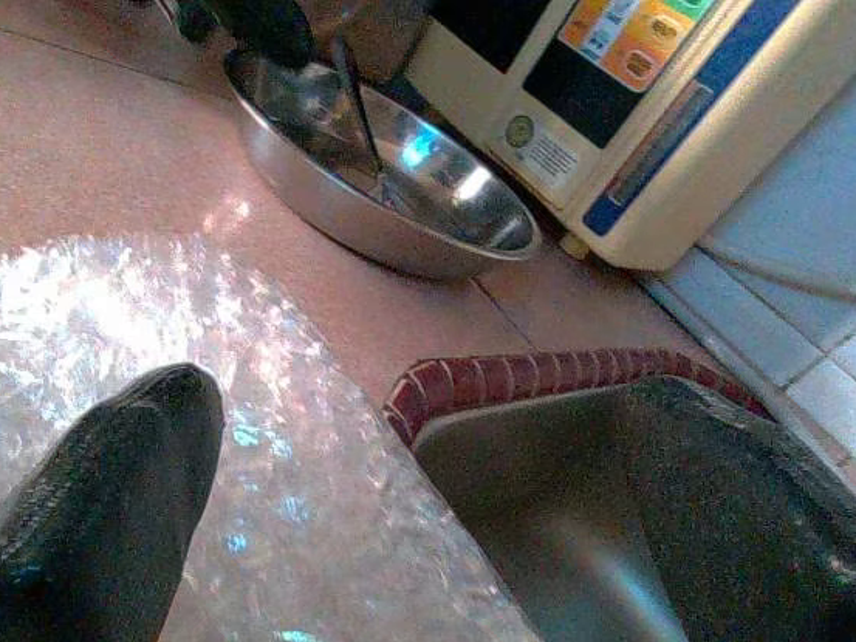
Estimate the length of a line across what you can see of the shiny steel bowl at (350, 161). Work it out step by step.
Physical span ≈ 13.7 cm
Endpoints: (231, 84), (504, 260)
Apparent span = √((504 − 231)² + (260 − 84)²) = 325 px
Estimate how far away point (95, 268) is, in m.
0.13
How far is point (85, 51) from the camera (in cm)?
27.0
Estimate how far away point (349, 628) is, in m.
0.09
